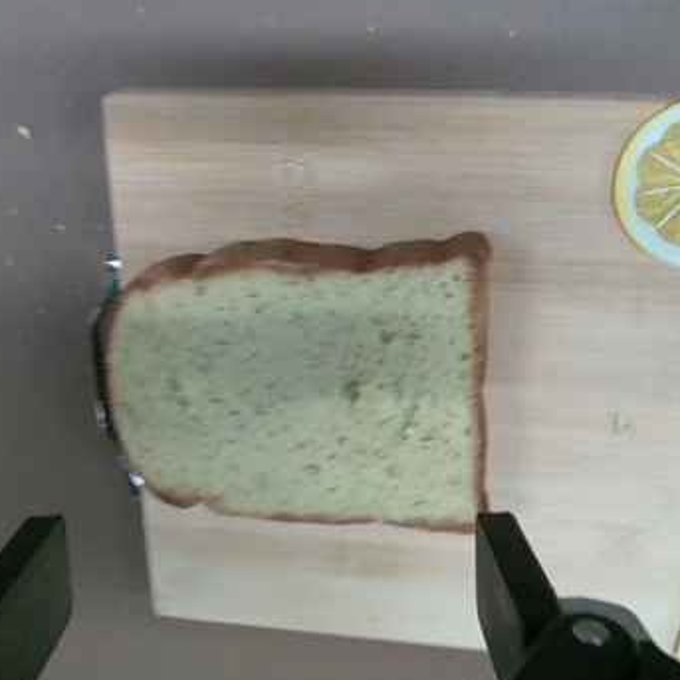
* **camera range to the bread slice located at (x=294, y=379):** 282 mm.
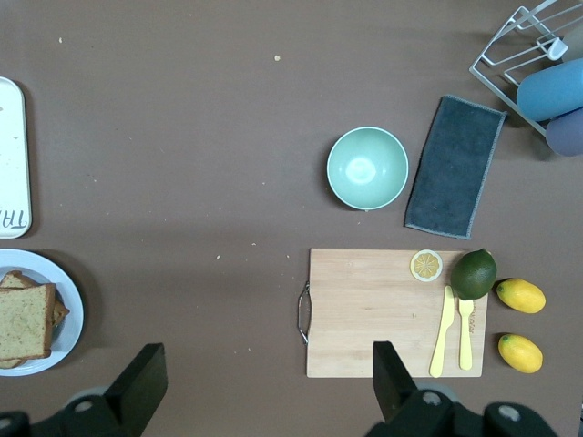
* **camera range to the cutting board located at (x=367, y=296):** 629 mm.
